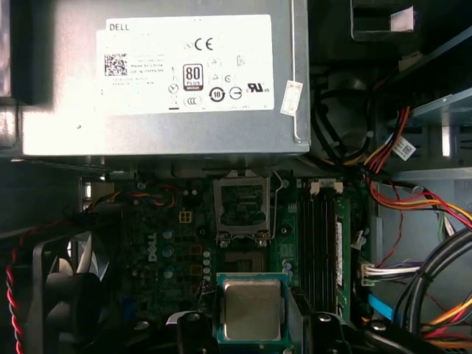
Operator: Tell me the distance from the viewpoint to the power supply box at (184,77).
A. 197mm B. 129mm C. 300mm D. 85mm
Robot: B
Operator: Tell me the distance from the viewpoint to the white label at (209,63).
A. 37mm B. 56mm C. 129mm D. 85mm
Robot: C
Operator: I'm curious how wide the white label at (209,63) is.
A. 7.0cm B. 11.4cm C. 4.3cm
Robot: C
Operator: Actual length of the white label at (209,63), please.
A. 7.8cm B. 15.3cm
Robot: A
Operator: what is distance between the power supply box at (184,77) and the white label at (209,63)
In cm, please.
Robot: 1.3cm
